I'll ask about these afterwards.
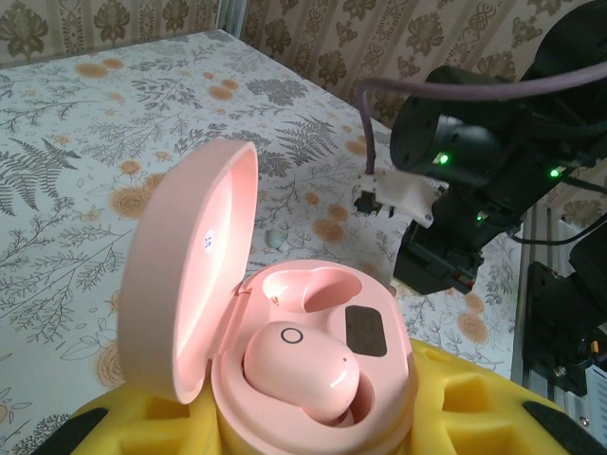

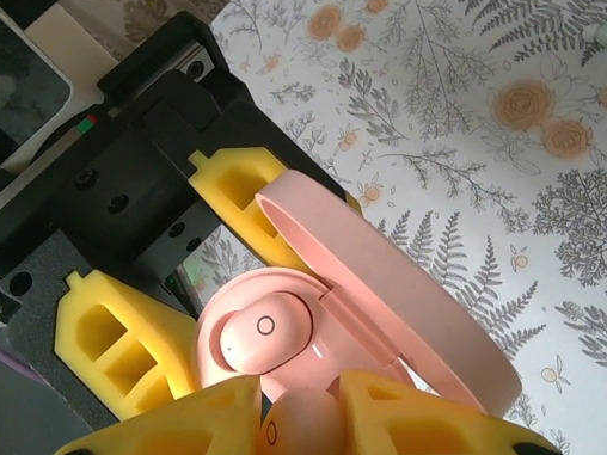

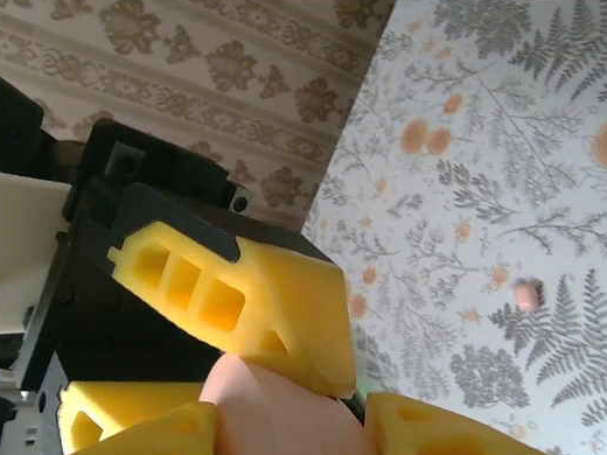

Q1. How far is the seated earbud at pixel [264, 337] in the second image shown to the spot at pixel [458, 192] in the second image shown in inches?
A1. Close to 11.2 inches.

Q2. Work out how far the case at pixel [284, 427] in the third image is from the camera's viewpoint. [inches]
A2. It's roughly 2.8 inches from the lens.

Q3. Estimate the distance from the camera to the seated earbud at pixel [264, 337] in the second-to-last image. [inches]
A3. It's roughly 3.9 inches from the lens.

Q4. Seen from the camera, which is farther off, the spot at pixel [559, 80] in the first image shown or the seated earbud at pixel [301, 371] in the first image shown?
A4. The spot at pixel [559, 80] in the first image shown, by depth.

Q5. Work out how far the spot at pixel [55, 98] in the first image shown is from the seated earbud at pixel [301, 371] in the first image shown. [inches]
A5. It's about 21.0 inches.

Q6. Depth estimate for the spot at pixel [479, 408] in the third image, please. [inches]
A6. 14.7 inches, roughly.

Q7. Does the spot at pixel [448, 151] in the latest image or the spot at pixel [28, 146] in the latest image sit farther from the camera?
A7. Farther: the spot at pixel [448, 151] in the latest image

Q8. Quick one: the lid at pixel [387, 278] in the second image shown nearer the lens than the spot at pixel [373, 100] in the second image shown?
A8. Yes.

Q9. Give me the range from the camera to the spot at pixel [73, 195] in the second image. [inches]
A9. Roughly 4.6 inches from the viewpoint.

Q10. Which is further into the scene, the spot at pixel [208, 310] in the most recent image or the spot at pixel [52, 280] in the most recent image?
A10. The farther one is the spot at pixel [52, 280] in the most recent image.

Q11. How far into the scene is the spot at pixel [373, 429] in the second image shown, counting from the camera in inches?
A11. The depth is 2.7 inches.

